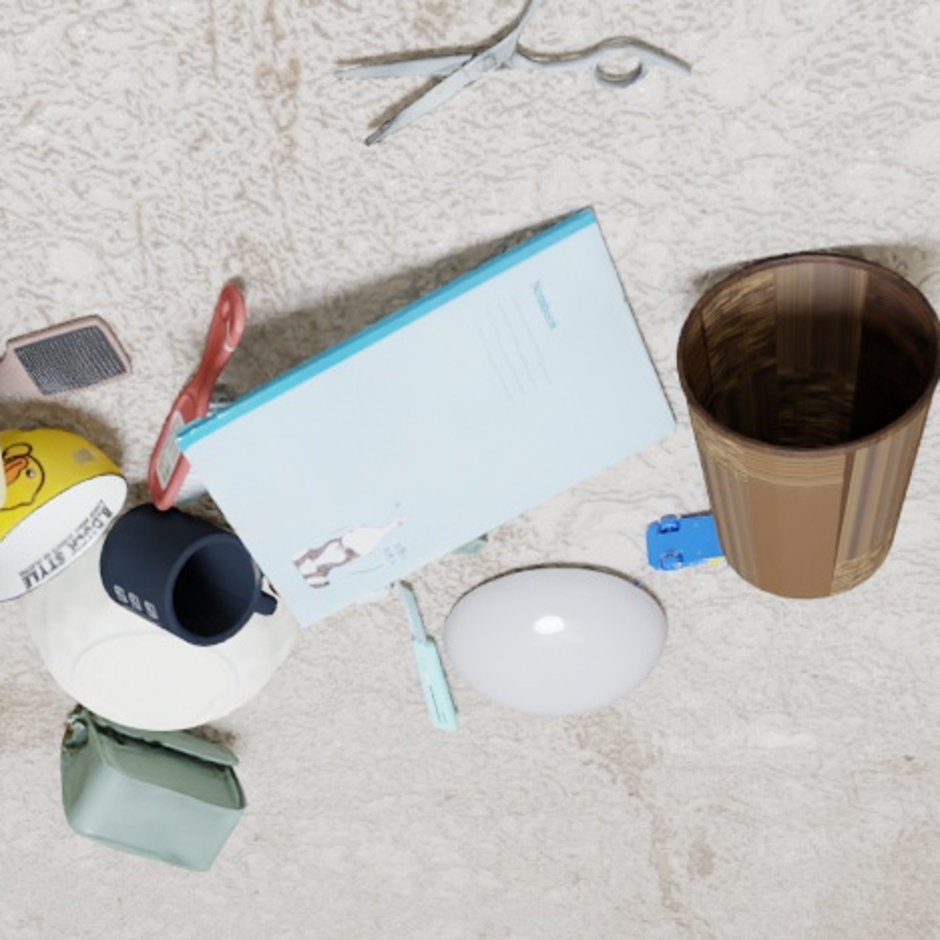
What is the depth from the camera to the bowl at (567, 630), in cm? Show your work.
Opposite edges: (438, 639), (666, 639)
True span parallel to the image plane ≈ 15.3 cm
Span in the image = 666 − 438 = 228 px
Focal length ≈ 1840 px
Distance from the camera = focal length × true span ÷ span in the image = 1840 × 15.3 ÷ 228 = 123.5 cm
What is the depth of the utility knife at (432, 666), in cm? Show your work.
Opposite edges: (403, 582), (449, 732)
True span parallel to the image plane ≈ 10.9 cm
Span in the image = √((449 − 403)² + (732 − 582)²) = 157 px
Distance from the camera = focal length × true span ÷ span in the image = 1840 × 10.9 ÷ 157 = 127.7 cm
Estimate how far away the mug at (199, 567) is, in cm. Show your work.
Opposite edges: (113, 523), (275, 612)
True span parallel to the image plane ≈ 11.4 cm
Span in the image = √((275 − 113)² + (612 − 523)²) = 185 px
Distance from the camera = focal length × true span ÷ span in the image = 1840 × 11.4 ÷ 185 = 113.4 cm
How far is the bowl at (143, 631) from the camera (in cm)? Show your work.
Opposite edges: (77, 704), (251, 554)
True span parallel to the image plane ≈ 15.5 cm
Span in the image = √((251 − 77)² + (704 − 554)²) = 230 px
Distance from the camera = focal length × true span ÷ span in the image = 1840 × 15.5 ÷ 230 = 124.0 cm
